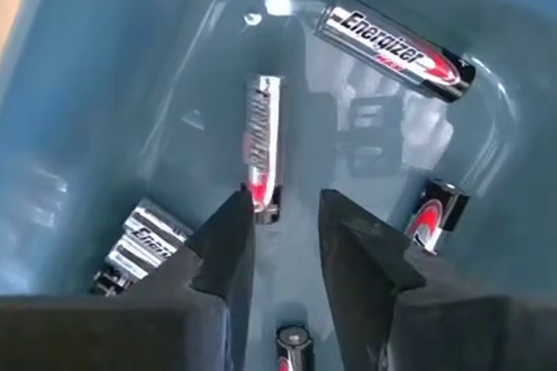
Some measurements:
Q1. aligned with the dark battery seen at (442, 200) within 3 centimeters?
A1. No.

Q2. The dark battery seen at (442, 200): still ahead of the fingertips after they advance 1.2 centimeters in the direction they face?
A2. Yes.

